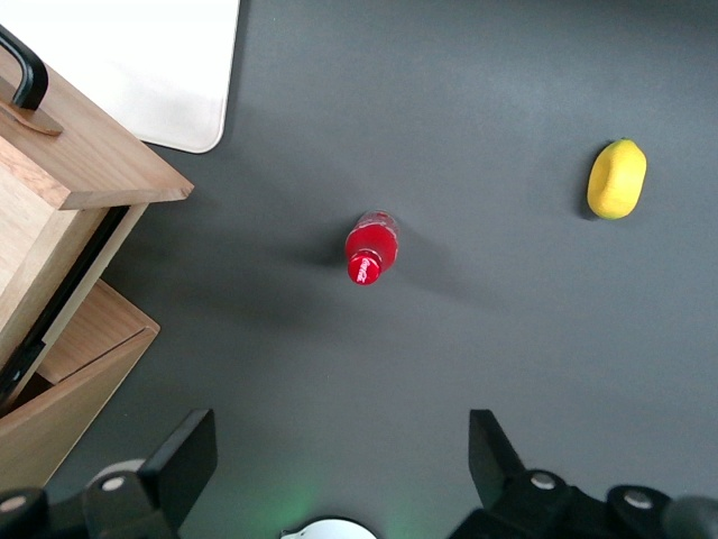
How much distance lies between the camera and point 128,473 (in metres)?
0.10

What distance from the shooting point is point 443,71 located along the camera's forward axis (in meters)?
0.49

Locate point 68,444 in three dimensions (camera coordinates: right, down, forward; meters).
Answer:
(-0.424, 0.250, 0.614)

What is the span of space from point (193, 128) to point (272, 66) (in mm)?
123

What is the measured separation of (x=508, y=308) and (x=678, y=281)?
0.669 feet

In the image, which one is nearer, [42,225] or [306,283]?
[42,225]

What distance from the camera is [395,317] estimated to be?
0.57m

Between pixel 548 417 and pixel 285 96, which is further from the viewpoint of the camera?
pixel 548 417

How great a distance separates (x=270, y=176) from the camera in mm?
537

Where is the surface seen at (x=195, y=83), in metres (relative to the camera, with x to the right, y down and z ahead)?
(-0.202, -0.223, 0.514)

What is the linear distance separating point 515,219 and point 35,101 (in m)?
0.47

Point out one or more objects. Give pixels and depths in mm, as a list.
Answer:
- yellow lemon (618, 181): 452 mm
- handle (27, 73): 267 mm
- red bottle (369, 249): 382 mm

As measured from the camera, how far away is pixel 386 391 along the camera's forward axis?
600 millimetres

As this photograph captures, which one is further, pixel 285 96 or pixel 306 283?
pixel 306 283

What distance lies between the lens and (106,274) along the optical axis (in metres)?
0.59

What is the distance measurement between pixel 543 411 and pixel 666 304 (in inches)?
8.13

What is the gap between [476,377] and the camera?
582mm

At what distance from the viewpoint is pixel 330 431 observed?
62.6 centimetres
